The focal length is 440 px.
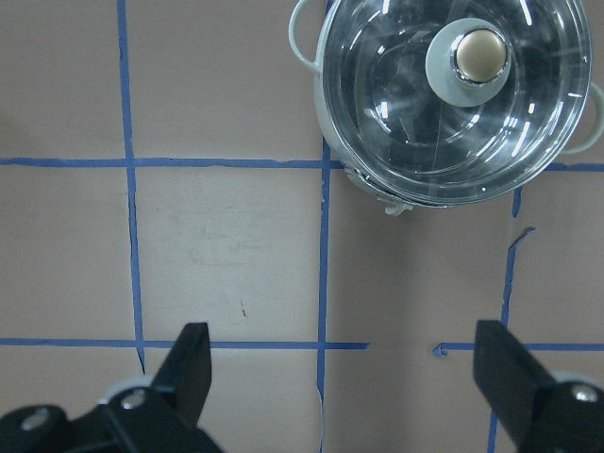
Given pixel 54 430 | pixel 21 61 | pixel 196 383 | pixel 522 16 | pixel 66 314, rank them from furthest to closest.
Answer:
pixel 66 314
pixel 21 61
pixel 522 16
pixel 196 383
pixel 54 430

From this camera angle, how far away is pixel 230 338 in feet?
1.904

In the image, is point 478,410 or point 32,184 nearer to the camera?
point 32,184

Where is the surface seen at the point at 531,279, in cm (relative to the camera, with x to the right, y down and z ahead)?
(28.7, 7.1, 57.0)

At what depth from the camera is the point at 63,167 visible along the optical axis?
536 millimetres

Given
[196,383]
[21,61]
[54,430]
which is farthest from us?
[21,61]

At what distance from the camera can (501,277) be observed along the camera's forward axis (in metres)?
0.569

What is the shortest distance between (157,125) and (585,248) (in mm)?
557

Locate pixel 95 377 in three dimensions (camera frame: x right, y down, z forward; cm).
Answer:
(-28.5, 20.3, 58.7)

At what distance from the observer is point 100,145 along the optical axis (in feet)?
1.743

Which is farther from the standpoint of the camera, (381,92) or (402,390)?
(402,390)

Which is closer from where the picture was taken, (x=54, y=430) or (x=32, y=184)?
(x=54, y=430)

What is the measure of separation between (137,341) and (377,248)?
0.337m

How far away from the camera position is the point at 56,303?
56.8 centimetres

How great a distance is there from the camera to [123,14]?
0.504 meters

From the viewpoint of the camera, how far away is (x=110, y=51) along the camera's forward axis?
512 mm

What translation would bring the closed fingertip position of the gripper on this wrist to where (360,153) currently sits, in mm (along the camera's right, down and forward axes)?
(35, -104, 247)

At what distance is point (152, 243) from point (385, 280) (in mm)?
300

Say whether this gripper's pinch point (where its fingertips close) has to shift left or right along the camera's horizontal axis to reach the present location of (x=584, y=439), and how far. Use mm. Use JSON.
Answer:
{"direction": "right", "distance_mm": 40}

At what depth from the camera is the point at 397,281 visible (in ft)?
1.864

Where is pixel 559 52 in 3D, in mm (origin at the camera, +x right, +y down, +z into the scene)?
(229, -158, 403)

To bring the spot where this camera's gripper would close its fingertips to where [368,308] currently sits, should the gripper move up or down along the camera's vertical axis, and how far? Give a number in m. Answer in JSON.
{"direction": "down", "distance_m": 0.070}

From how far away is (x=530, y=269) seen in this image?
1.861ft

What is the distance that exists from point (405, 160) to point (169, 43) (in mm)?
303

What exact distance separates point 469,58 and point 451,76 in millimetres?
19

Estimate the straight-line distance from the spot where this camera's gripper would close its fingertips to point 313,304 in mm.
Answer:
419

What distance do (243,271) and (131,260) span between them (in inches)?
5.61
